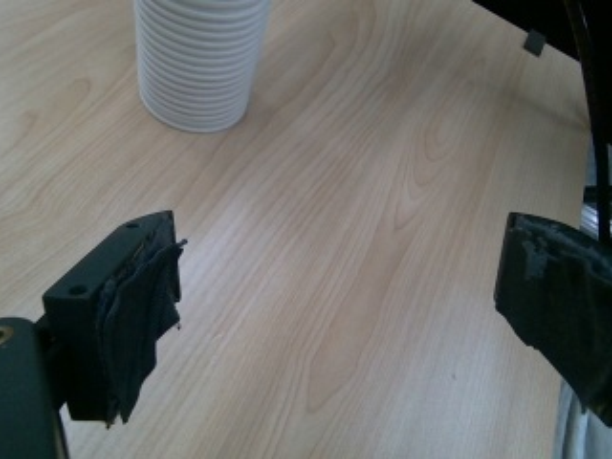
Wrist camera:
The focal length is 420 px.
Depth reading at the point at (98,150)?
(A) 5 inches
(B) 17 inches
(C) 9 inches
C
Estimate the distance from the camera to the point at (389,362).
(A) 20 inches
(B) 9 inches
(C) 13 inches
B
Can you tell how far the point at (339,190) is from the camera?
(A) 6 inches
(B) 11 inches
B
What depth does the camera see the point at (222,335) at?
(A) 14 inches
(B) 8 inches
B
Find the depth of the point at (555,161).
(A) 10 inches
(B) 14 inches
(C) 5 inches
(D) 7 inches
B
closer to camera: the point at (238,404) or the point at (295,65)?
(A) the point at (238,404)
(B) the point at (295,65)
A
What is the direct line distance between the point at (295,65) and the point at (98,150)?
(A) 9 inches
(B) 14 inches
(C) 20 inches
(D) 7 inches
D
